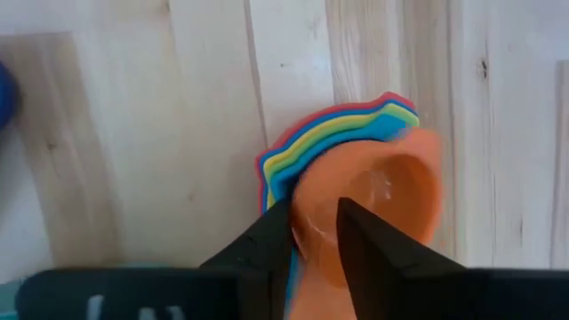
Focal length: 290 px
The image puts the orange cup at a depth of 0.119 m.
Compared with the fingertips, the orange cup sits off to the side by 0.030 m to the right.
